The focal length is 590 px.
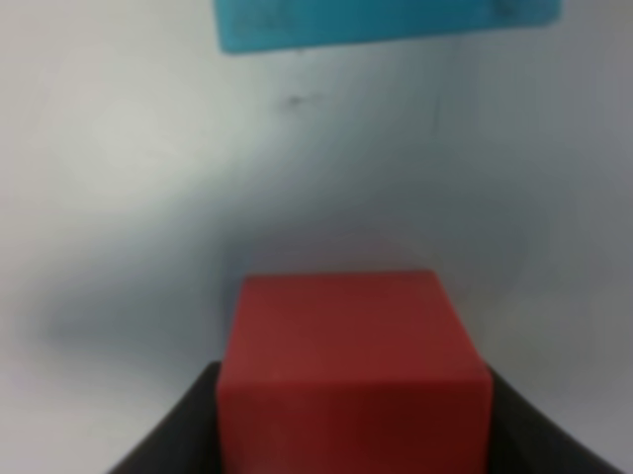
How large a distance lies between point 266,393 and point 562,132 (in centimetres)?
6.7

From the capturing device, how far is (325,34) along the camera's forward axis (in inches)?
3.84

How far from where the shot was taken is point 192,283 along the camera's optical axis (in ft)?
0.36

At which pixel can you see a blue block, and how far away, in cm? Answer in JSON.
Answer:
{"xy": [386, 21], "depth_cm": 9.7}

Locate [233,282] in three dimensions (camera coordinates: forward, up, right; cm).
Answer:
(11.1, -0.8, -1.5)

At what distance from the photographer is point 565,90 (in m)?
0.10

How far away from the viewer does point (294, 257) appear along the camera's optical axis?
4.33 inches

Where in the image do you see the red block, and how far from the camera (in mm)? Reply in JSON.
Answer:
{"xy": [355, 366], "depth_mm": 87}

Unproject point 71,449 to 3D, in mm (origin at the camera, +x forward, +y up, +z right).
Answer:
(90, -31, -36)

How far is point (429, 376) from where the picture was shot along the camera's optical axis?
0.277ft

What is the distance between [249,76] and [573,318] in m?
0.07

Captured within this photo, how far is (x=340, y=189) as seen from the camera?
106 mm

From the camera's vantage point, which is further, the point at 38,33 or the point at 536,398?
the point at 536,398

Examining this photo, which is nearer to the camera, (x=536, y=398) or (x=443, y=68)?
(x=443, y=68)

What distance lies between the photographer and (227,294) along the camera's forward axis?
0.11 meters

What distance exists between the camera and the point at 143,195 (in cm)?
10.5

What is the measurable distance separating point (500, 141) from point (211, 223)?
53 millimetres
